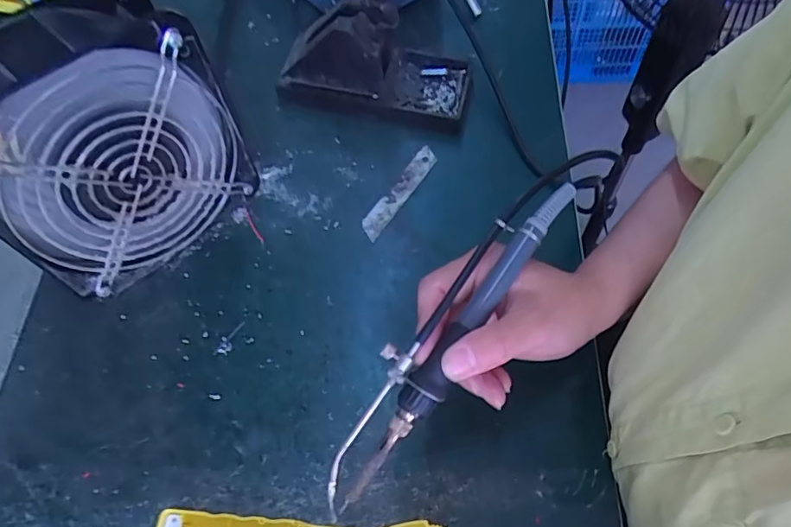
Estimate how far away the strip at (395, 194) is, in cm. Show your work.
Edge pixels: (432, 151), (365, 234)
Physical size across the line of sight ≈ 8.6 cm
Apparent size = √((432 - 365)² + (234 - 151)²) = 107 px
Focal length ≈ 510 px
Depth = focal length · physical size / apparent size = 510 · 8.6 / 107 = 41.0 cm
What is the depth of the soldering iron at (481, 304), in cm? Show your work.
Edge pixels: (596, 150), (327, 505)
Physical size across the line of sight ≈ 23.2 cm
Apparent size = √((596 - 327)² + (505 - 150)²) = 445 px
Depth = focal length · physical size / apparent size = 510 · 23.2 / 445 = 26.6 cm
